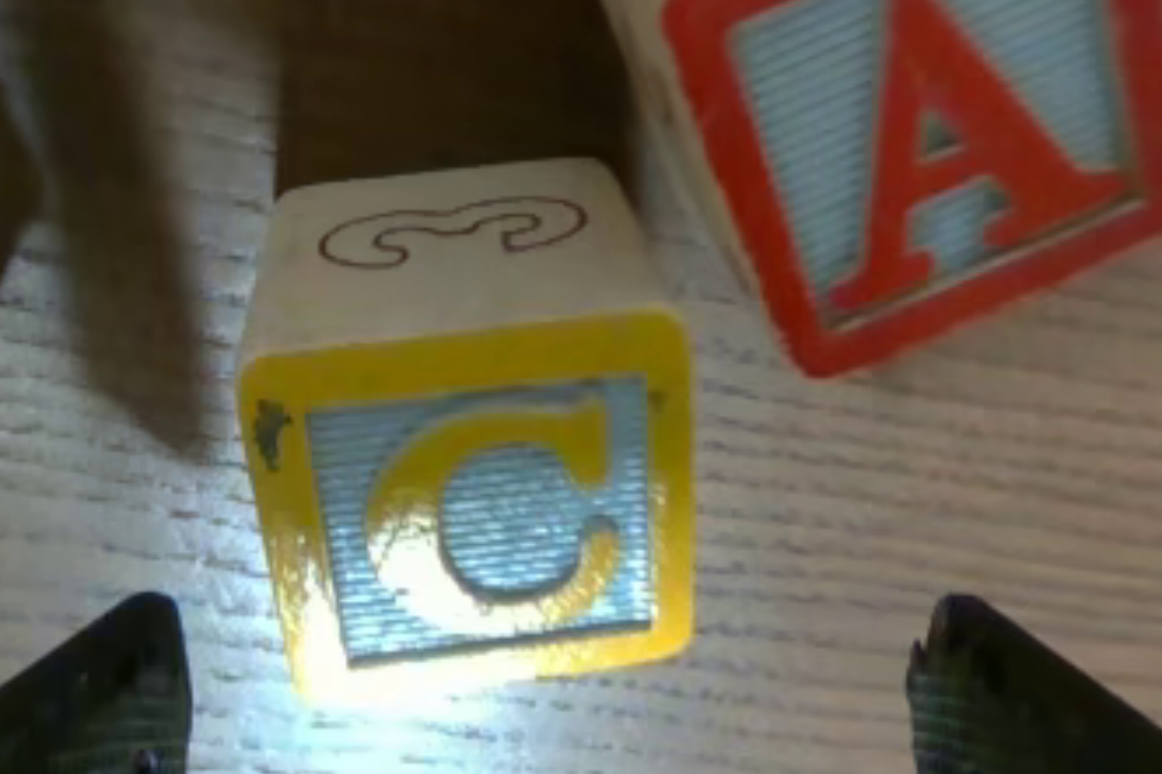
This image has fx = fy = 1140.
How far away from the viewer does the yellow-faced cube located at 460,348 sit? approximately 7.3 cm
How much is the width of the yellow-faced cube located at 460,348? approximately 2.9 cm
